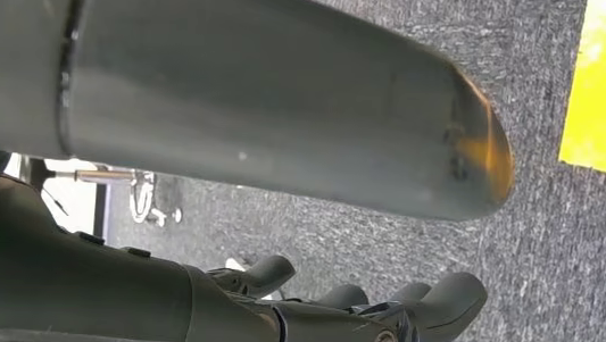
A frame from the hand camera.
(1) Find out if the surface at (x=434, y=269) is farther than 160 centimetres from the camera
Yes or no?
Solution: no
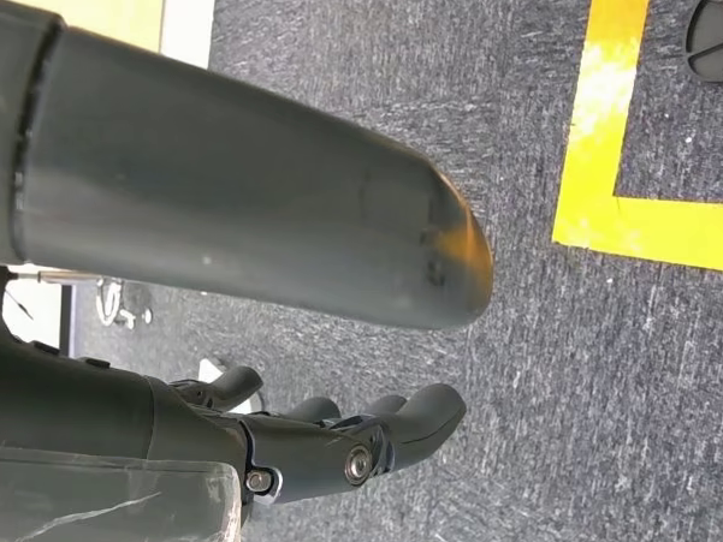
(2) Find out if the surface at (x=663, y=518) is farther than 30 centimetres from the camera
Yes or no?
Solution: yes
